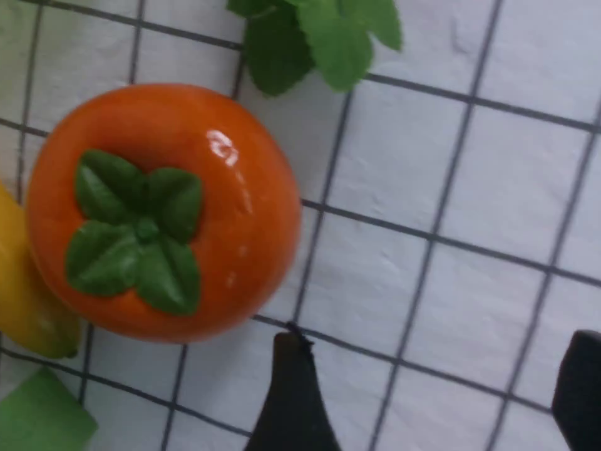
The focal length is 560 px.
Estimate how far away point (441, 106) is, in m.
0.191
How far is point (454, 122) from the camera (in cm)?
19.1
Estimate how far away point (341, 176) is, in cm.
20.2
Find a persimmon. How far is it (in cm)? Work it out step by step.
Location: (177, 127)
Opposite edges: (26, 202), (300, 221)
Apparent span = sqrt((300 - 26)**2 + (221 - 202)**2) = 275 px
Actual span ~ 8.2 cm
Depth = focal length * actual span / apparent span = 560 * 8.2 / 275 = 16.7 cm
